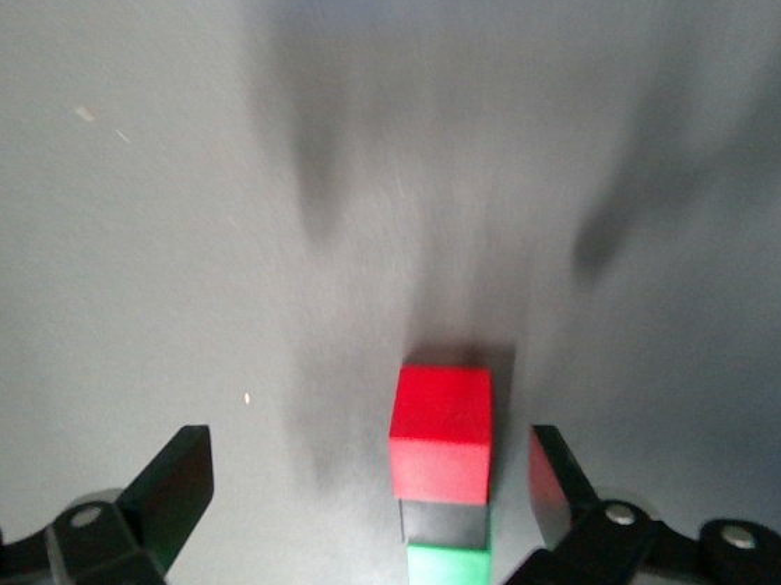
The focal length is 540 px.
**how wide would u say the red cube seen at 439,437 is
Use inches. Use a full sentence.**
The width across the red cube seen at 439,437 works out to 1.3in.

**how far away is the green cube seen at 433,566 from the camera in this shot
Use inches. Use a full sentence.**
The range from the camera to the green cube seen at 433,566 is 10.0in.

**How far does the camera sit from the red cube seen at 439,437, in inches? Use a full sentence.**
The distance between the lens and the red cube seen at 439,437 is 7.0in.

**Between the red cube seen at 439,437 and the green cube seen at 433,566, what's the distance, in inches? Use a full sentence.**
Taking depth into account, the red cube seen at 439,437 and the green cube seen at 433,566 are 4.6in apart.

